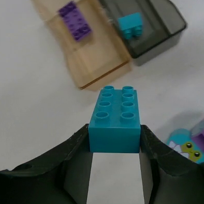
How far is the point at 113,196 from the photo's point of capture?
1.024 feet

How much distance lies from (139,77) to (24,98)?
199 mm

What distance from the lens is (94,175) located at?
0.322m

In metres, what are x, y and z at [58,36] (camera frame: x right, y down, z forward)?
(-0.066, -0.100, 0.321)

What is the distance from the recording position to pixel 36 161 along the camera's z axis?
0.085m

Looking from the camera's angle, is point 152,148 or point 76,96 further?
point 76,96

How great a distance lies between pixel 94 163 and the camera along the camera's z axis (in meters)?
0.324

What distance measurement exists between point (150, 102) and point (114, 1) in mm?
177

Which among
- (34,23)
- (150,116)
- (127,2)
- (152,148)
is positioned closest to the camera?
(152,148)

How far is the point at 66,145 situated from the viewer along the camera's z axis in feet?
0.338

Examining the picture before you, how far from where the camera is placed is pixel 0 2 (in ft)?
1.270

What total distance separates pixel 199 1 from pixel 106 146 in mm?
291

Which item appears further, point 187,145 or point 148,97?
point 148,97

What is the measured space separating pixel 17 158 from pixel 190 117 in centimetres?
29.2

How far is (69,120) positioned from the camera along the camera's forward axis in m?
0.339

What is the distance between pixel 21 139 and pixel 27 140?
1.1cm

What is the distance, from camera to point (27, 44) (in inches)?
14.49

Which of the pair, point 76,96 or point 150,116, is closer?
point 150,116

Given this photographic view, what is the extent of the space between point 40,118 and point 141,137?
265 millimetres

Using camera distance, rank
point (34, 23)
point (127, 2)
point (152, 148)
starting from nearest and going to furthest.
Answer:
point (152, 148) → point (127, 2) → point (34, 23)

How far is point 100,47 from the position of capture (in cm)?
33.4

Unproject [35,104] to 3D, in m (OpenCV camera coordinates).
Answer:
(-0.112, 0.004, 0.356)

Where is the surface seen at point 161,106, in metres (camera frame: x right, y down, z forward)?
(0.092, 0.007, 0.303)
